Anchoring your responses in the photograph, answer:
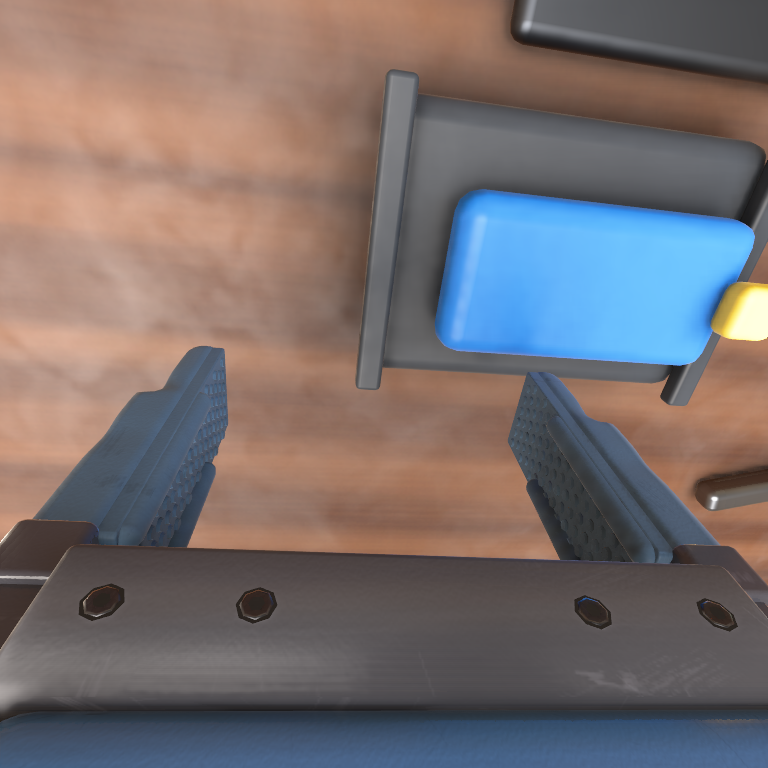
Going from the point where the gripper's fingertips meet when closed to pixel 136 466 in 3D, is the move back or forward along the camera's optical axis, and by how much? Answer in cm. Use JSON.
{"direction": "back", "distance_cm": 6.3}

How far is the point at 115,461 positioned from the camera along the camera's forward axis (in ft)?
0.296

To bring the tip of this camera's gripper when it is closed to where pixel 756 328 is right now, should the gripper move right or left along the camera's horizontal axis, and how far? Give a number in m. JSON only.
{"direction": "right", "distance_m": 0.129}

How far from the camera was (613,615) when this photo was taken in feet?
0.202

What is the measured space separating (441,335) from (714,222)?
0.098 meters

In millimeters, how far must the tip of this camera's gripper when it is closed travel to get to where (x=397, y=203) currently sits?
64

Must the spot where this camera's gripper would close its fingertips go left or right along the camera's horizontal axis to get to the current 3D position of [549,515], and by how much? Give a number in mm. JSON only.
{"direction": "right", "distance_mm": 47}

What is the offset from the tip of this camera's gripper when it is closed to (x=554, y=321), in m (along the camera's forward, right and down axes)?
(0.010, 0.062, -0.026)

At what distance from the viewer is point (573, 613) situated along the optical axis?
61 mm

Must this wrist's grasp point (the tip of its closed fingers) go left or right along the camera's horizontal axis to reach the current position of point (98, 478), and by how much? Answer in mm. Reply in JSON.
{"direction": "left", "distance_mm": 50}

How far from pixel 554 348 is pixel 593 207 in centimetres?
4.8

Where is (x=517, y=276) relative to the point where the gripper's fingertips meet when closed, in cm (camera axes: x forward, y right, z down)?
(0.1, 4.6, -4.0)

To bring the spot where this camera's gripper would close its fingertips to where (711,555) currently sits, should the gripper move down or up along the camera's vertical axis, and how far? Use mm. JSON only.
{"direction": "down", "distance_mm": 27}

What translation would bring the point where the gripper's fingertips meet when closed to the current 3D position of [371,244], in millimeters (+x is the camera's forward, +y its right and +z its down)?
(7, -2, -52)

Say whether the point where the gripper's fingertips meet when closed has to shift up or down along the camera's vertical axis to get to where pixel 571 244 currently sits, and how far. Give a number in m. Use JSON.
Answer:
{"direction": "up", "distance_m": 0.049}

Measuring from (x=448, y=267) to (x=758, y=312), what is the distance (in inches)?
4.11

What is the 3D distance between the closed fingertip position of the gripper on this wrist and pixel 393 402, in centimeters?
8.5

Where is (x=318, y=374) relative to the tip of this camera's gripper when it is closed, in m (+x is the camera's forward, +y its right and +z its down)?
(0.073, -0.029, -0.009)

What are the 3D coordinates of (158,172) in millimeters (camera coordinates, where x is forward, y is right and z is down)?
(178, -86, -80)

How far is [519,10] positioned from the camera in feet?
0.516
